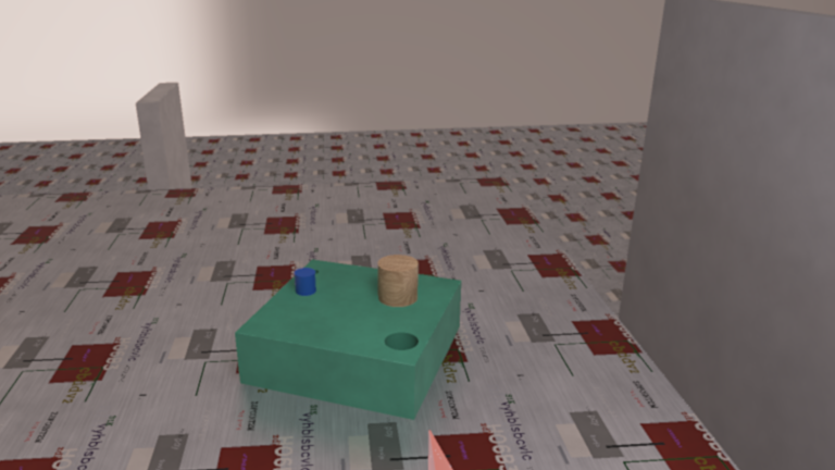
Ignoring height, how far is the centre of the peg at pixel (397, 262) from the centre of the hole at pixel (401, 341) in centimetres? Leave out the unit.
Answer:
7.9
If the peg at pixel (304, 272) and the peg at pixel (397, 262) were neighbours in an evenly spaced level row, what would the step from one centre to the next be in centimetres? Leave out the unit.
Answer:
9.0
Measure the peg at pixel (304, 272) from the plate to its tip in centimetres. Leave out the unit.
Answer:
2.0
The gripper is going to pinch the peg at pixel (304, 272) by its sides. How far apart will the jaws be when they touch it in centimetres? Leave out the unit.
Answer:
2.0
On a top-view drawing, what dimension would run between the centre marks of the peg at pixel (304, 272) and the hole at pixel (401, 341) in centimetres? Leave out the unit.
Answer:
13.0
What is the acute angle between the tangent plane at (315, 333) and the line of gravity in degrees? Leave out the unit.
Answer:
90
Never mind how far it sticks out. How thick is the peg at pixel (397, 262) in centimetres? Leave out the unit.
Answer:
3.7
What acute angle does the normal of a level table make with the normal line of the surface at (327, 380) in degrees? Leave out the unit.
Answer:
90
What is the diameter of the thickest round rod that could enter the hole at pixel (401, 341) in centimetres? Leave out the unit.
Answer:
2.9
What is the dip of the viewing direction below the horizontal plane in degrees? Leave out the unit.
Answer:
22
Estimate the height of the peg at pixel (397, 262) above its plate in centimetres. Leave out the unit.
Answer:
3.6
